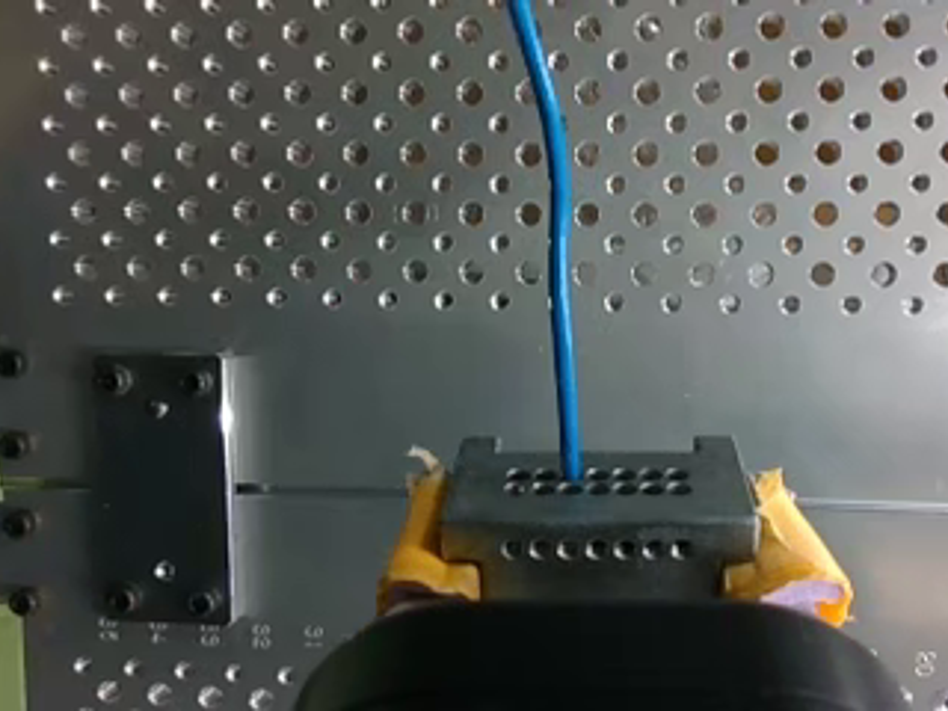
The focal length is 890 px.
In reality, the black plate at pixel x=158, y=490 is 52 millimetres wide.
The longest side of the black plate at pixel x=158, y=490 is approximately 98 millimetres.
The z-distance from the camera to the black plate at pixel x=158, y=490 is 325 millimetres.
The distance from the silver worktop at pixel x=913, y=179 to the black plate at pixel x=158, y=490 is 286 millimetres.
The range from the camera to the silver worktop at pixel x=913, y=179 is 297 millimetres.
